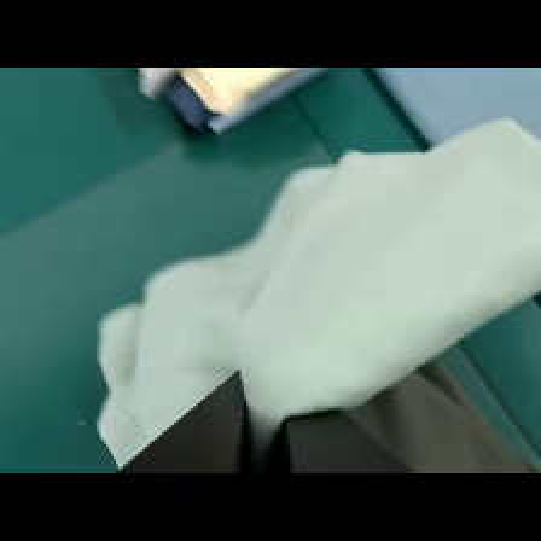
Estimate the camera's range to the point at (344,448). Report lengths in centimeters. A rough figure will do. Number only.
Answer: 12
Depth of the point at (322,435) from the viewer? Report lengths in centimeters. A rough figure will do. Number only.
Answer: 12
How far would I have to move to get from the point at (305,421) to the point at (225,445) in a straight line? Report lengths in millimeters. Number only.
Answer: 25
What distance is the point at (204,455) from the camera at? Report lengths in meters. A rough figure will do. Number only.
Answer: 0.11
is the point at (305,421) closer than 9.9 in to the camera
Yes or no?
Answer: yes
